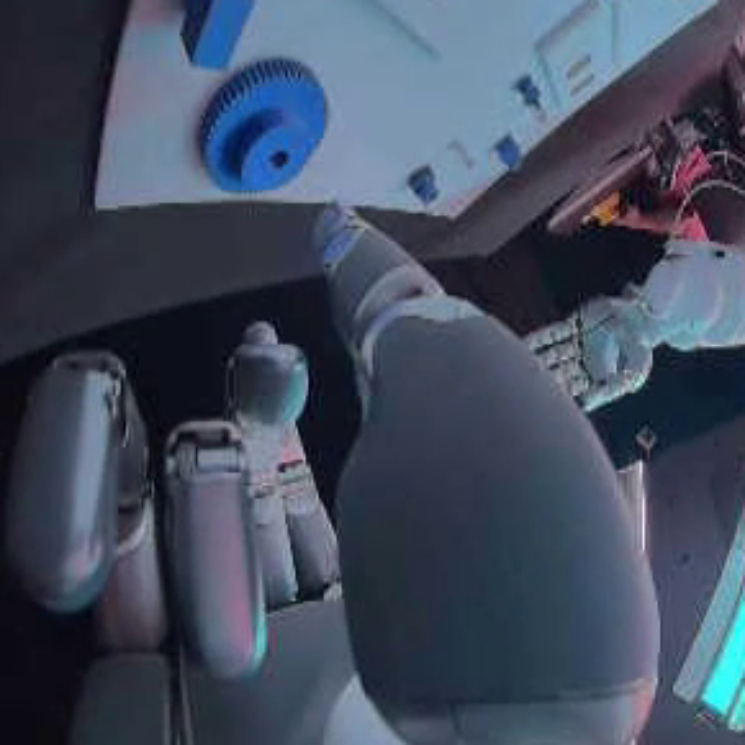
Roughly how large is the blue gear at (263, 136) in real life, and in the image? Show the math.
Actual size ≈ 4.8 cm
Endpoints: (263, 62), (263, 191)
Size in the image = 191 − 62 = 129 px
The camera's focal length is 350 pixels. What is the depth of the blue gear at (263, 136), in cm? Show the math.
Depth = focal length × actual size ÷ size in the image = 350 × 4.8 ÷ 129 = 13.0 cm
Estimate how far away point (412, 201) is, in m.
0.309
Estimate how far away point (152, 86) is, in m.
0.096
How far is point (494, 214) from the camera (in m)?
0.489
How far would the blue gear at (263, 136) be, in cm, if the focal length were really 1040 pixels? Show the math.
Depth = focal length × actual size ÷ size in the image = 1040 × 4.8 ÷ 129 = 38.7 cm
